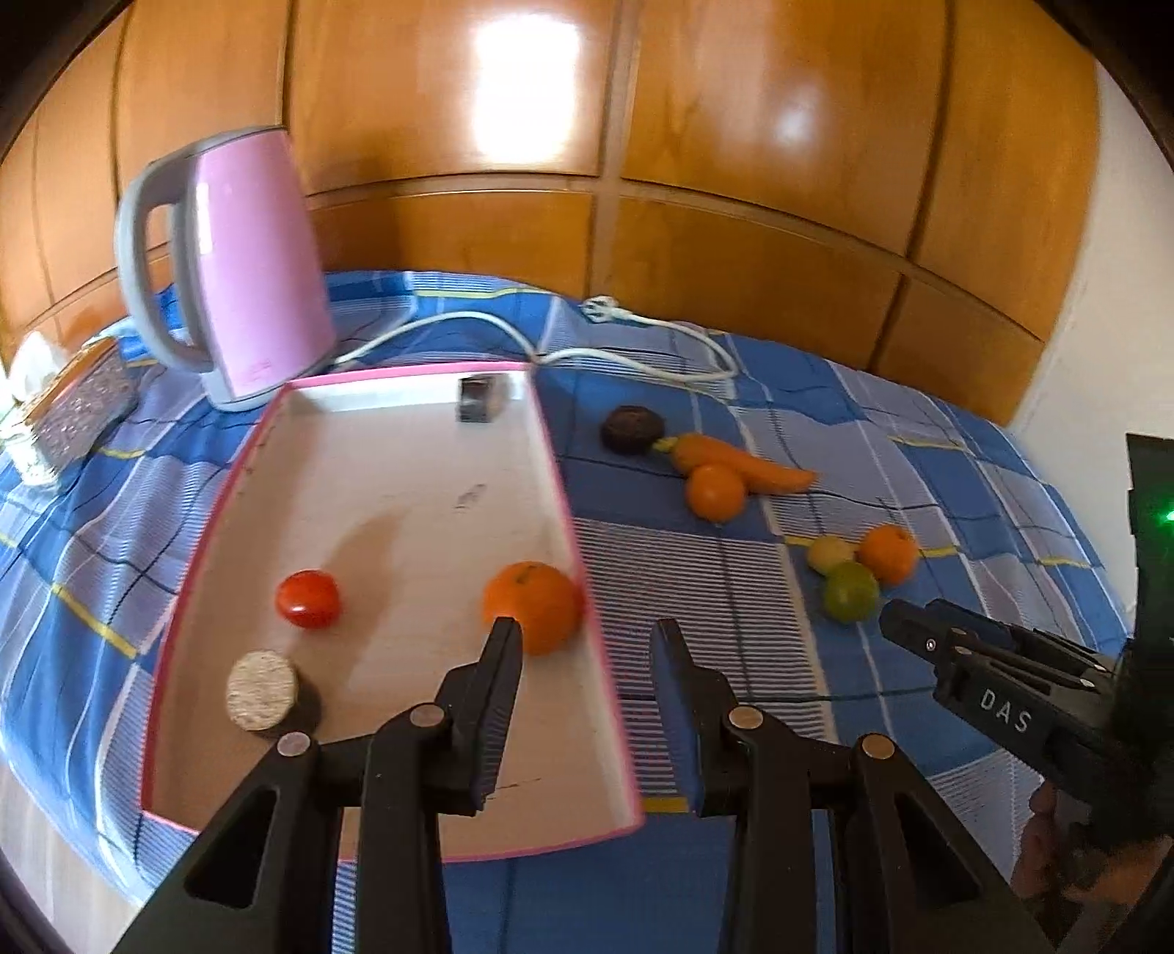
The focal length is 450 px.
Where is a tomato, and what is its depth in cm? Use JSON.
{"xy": [308, 599], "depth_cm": 16.6}
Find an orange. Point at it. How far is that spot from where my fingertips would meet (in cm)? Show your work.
Where the fingertips would meet: pixel (582, 629), depth ≈ 13.1 cm
Orange: pixel (529, 605), depth ≈ 16.8 cm
Ahead = object depth - fingertip depth = 16.8 - 13.1 = 3.7 cm
Right of the fingertips ≈ -2.0 cm
Down from the fingertips ≈ 0.1 cm
Total distance = sqrt(ahead^2 + right^2 + down^2) = sqrt(3.7^2 + (-2.0)^2 + 0.1^2) = 4.2 cm
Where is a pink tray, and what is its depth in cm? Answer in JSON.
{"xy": [587, 660], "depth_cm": 17.1}
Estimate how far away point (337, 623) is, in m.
0.182
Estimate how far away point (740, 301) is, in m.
0.466
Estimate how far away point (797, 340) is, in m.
0.493
